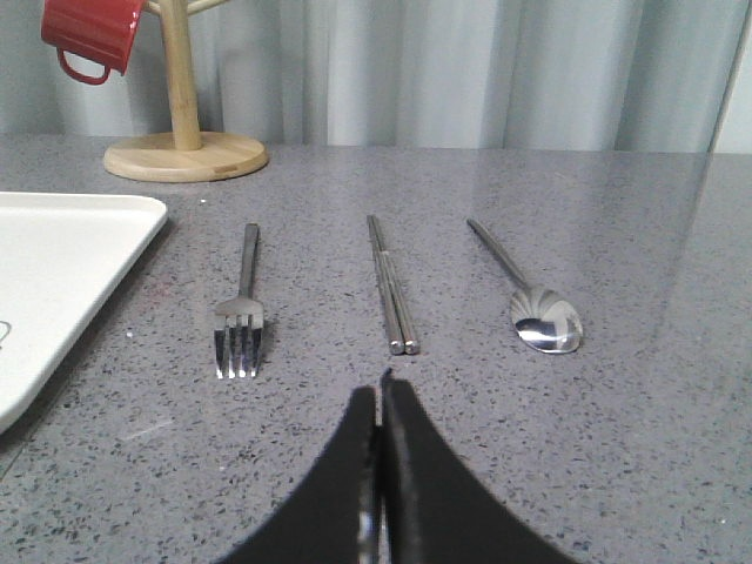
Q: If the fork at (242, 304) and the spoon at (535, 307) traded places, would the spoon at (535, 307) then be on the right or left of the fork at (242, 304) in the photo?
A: left
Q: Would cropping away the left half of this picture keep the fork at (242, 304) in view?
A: no
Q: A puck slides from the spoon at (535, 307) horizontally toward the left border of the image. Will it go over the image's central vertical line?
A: yes
